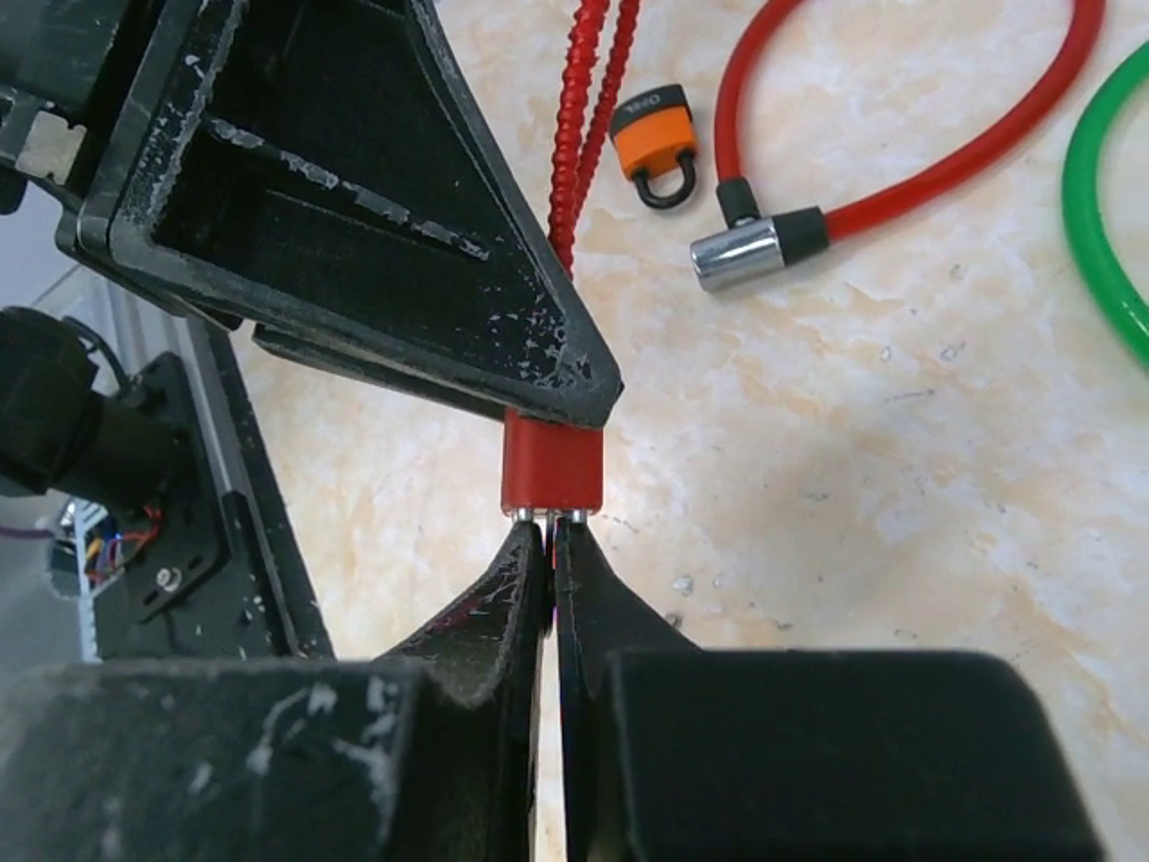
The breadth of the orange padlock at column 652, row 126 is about 0.041 meters.
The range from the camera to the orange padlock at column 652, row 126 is 0.377 meters.
